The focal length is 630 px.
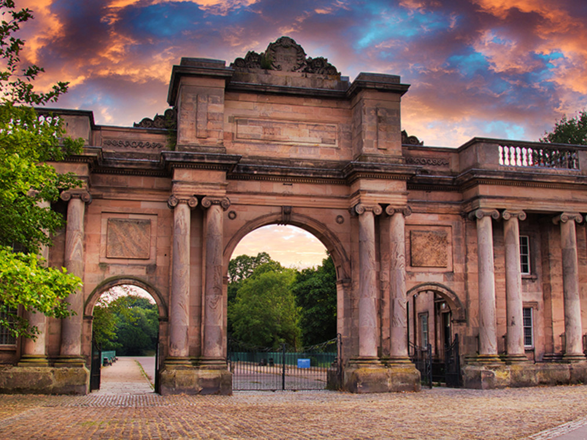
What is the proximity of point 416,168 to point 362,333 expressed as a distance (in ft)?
20.0

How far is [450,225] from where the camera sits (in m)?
24.1

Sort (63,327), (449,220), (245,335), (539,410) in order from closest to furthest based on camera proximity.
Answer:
(539,410) → (63,327) → (449,220) → (245,335)

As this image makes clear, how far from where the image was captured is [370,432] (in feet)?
37.0

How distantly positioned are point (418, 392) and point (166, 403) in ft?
27.7

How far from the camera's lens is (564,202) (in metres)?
24.0

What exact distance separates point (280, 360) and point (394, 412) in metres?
35.6

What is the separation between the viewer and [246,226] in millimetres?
22260

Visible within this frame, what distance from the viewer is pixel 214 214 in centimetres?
2092

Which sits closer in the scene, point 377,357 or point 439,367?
point 377,357

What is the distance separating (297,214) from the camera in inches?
893

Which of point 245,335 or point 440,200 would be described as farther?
point 245,335

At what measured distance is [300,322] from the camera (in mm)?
51279

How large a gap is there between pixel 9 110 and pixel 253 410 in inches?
341

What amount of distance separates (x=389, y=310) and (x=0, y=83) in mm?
14352

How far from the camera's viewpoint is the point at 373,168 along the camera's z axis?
21813 mm

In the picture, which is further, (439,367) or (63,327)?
(439,367)

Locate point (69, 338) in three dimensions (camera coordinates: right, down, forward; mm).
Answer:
(-7022, 3706, 19853)

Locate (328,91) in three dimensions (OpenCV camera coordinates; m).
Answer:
(1.30, -4.76, 23.43)

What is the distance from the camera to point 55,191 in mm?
15424

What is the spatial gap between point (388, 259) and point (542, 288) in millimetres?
6899

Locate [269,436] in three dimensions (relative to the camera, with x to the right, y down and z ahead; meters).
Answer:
(-0.41, 3.76, 10.98)

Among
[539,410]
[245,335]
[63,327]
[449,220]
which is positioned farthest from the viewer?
[245,335]
